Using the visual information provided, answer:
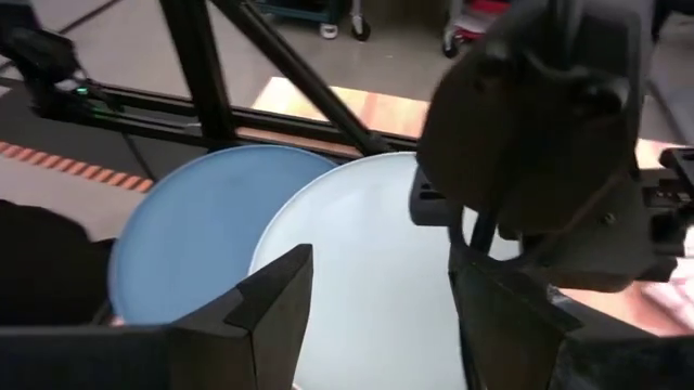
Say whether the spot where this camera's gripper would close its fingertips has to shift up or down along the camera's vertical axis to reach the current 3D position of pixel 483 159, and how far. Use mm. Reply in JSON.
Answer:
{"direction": "up", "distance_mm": 31}

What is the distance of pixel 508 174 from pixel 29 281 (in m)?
0.672

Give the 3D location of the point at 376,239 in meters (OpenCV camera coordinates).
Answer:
(0.030, 0.046, 0.376)

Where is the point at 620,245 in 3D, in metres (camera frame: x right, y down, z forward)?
(0.117, 0.021, 0.149)

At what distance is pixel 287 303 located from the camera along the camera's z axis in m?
0.077

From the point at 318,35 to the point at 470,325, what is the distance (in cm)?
249.0

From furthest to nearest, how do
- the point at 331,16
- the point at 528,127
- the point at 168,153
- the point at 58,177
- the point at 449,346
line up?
1. the point at 331,16
2. the point at 58,177
3. the point at 168,153
4. the point at 449,346
5. the point at 528,127

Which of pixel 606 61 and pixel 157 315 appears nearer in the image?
pixel 606 61

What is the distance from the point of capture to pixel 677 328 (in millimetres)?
348

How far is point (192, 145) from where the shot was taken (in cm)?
48.4

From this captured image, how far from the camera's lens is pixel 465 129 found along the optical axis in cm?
11.1

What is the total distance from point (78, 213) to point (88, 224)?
78mm

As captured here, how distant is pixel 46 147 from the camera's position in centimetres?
153.8

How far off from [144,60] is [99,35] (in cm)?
46.0

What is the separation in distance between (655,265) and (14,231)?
30.09 inches

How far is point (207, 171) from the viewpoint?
43.7cm

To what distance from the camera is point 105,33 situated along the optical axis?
218.8cm

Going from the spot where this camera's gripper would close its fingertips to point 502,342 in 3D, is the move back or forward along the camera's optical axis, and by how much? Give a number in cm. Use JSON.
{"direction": "back", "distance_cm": 3.3}

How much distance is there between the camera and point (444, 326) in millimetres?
330

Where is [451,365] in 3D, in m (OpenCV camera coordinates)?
(0.091, 0.150, 0.309)

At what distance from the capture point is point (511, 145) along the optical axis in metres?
0.107

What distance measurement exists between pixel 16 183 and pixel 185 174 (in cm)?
149.8

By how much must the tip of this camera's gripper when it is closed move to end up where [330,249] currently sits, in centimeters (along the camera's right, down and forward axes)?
(-3.0, 3.6, 25.8)

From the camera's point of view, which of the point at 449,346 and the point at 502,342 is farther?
the point at 449,346

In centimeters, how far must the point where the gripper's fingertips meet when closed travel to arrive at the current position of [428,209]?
12.2

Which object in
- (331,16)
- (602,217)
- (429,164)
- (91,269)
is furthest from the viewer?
(331,16)

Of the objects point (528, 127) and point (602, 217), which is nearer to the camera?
point (528, 127)
